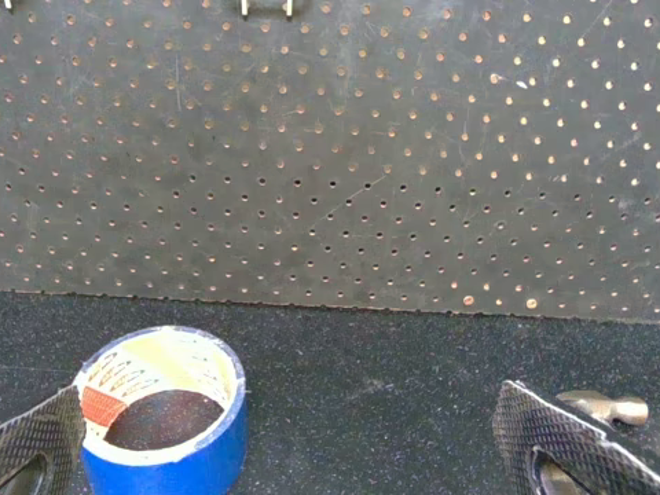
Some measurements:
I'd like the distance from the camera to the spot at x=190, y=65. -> Around 29.5cm.
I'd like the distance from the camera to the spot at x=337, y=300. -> Around 36.7cm.
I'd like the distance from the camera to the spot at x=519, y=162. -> Around 33.4cm.
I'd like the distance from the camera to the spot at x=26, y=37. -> Around 28.2cm.
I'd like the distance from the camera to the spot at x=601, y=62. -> Around 31.2cm.
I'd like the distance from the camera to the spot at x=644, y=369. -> Around 34.2cm.
